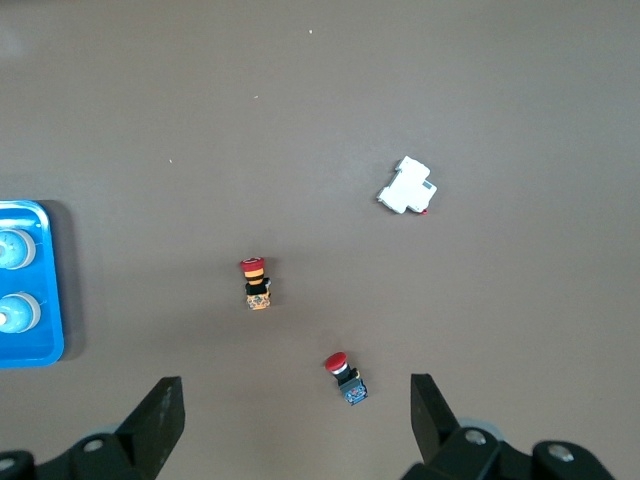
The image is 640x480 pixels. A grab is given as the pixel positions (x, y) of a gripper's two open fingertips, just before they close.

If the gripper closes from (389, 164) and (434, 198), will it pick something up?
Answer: Yes

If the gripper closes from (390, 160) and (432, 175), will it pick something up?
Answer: Yes

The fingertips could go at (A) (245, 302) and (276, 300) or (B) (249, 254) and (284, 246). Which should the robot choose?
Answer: A

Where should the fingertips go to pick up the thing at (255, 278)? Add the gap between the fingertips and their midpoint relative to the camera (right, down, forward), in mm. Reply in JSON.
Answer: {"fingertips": [[241, 284], [276, 279]], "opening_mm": 58, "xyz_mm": [-100, 64, 616]}

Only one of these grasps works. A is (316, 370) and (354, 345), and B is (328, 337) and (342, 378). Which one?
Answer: A

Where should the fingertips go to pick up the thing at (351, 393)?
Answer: [[331, 383], [365, 367]]

